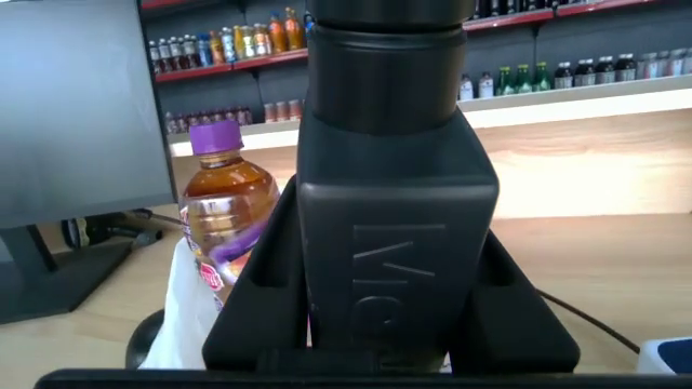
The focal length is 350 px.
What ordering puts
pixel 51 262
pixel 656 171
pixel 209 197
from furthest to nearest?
pixel 51 262 > pixel 656 171 > pixel 209 197

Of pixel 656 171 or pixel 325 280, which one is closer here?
pixel 325 280

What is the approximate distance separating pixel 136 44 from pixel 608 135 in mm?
595

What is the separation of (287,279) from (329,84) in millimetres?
45

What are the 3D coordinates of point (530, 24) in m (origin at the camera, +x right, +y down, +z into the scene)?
(0.826, -0.757, 1.542)

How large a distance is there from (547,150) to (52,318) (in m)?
0.663

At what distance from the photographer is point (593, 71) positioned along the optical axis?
1389 millimetres

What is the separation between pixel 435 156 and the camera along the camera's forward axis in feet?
0.209

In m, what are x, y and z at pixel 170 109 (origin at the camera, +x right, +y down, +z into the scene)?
(-0.886, -0.438, 1.794)

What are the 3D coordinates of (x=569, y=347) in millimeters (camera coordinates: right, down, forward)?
(43, 29, 66)

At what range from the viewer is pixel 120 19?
0.425m

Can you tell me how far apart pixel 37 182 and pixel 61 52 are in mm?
173

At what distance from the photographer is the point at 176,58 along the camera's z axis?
149.3 cm

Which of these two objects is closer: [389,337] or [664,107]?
[389,337]

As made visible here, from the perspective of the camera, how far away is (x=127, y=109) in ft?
1.480

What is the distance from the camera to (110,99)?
0.450 meters

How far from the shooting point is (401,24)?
57 mm

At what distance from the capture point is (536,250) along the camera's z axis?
1.359 ft

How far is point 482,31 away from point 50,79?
164.0 centimetres

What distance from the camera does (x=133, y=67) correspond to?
0.446 m

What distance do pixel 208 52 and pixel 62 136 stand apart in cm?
121.0

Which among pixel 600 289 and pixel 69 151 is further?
pixel 69 151

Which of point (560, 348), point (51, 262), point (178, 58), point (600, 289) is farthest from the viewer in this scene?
point (178, 58)
